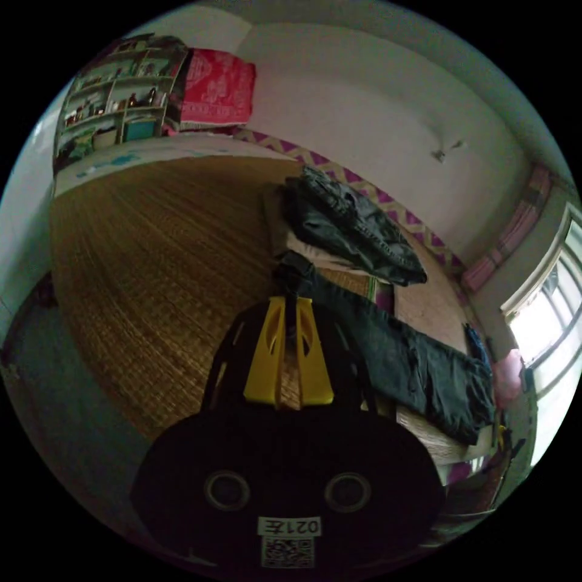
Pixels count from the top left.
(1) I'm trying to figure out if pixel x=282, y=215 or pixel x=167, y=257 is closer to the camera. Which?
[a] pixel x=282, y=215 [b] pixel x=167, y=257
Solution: [b]
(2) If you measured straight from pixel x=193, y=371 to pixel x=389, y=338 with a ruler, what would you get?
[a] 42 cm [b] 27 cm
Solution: [a]
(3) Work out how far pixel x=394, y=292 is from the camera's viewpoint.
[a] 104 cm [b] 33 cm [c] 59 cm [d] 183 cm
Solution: [c]
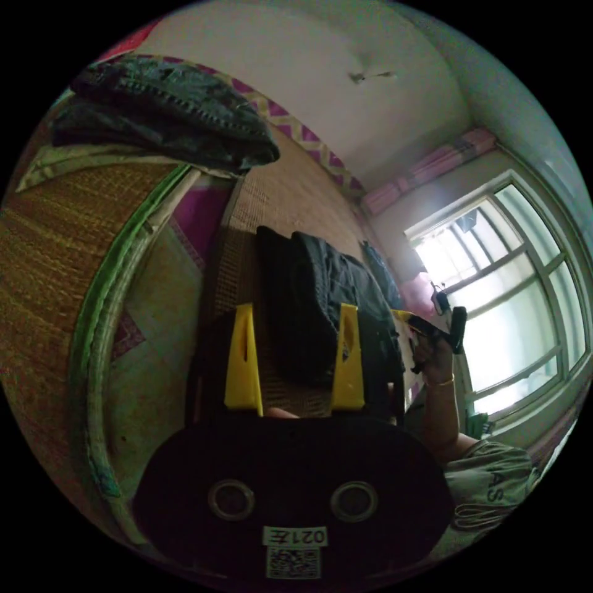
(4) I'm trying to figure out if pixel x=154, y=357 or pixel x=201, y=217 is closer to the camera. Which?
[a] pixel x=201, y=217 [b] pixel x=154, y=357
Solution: [b]
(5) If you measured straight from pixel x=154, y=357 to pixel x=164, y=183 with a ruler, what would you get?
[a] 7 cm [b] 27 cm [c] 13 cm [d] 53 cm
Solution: [b]
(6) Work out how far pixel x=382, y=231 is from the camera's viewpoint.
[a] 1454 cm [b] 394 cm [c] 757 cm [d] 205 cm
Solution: [d]
